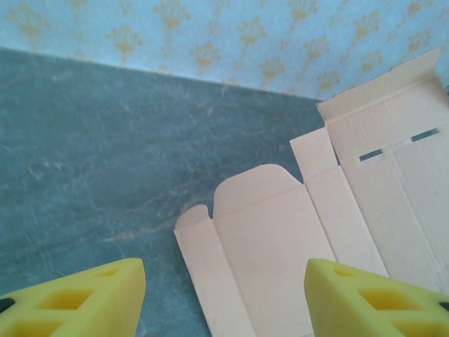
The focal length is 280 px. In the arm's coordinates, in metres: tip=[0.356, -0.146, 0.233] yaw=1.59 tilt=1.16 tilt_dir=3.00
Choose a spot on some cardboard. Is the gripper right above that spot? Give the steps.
Cardboard: at (372, 213)
Where the gripper would land: below the picture
Gap right in the picture ≈ 0.175 m
Gap up in the picture ≈ 0.098 m
Picture right, in the arm's axes = (cos(yaw), sin(yaw)) = (cos(1.59), sin(1.59)) = (-0.019, 1.000)
Picture up, in the arm's axes = (-sin(yaw), cos(yaw)) = (-1.000, -0.019)
Move = gap right × picture right + gap up × picture up = 0.175 × (-0.019, 1.000) + 0.098 × (-1.000, -0.019) = (-0.101, 0.173) m
New position = tip + move = (0.356, -0.146) + (-0.101, 0.173) = (0.255, 0.027) m
Length of the move = √((-0.101)² + 0.173²) = 0.200 m
Lined up (within 0.02 m)? 0.200 ≥ 0.02, so no
